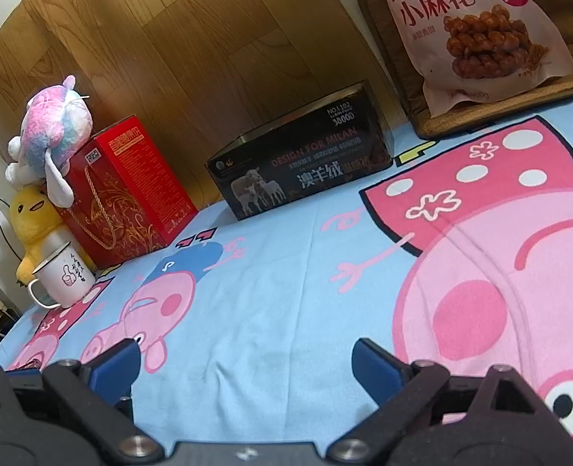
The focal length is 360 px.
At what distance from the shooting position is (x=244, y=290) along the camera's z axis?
1.046 feet

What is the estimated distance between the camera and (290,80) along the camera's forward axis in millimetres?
451

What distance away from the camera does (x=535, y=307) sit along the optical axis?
0.16 meters

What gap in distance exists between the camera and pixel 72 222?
514 mm

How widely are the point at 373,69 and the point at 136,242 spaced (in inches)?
16.17

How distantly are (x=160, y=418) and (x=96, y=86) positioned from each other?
499mm

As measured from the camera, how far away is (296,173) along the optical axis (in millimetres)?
380

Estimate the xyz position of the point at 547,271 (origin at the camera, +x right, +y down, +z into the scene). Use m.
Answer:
(0.156, 0.019, 0.171)

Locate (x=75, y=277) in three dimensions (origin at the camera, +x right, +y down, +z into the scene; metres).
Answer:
(-0.325, 0.064, 0.485)

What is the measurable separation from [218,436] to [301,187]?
0.27 meters

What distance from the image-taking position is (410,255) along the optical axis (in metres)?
0.24

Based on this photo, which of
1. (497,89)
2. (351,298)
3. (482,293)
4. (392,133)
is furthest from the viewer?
(392,133)

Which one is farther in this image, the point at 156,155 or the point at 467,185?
the point at 156,155

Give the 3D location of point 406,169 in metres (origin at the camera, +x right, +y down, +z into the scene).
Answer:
(0.118, -0.063, 0.338)

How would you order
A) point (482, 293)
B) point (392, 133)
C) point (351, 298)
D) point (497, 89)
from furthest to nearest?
point (392, 133), point (497, 89), point (351, 298), point (482, 293)

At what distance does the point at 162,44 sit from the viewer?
1.450 ft

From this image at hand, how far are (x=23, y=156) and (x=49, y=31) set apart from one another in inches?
8.66

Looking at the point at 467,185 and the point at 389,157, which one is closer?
the point at 467,185

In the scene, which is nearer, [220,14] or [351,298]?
[351,298]

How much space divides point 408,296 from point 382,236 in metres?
0.07

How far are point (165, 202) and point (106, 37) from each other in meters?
0.28

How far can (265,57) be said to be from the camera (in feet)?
1.44

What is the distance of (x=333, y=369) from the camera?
0.20m
